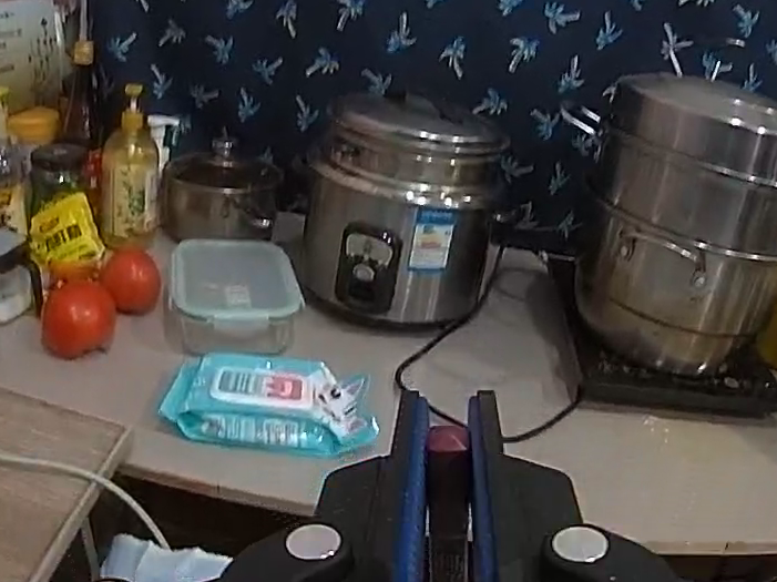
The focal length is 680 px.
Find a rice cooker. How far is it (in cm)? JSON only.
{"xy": [405, 175], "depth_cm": 77.4}
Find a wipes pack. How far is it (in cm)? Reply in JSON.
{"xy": [282, 405], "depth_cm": 59.5}
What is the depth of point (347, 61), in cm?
100.7
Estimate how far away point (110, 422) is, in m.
0.535
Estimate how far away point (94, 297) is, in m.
0.660
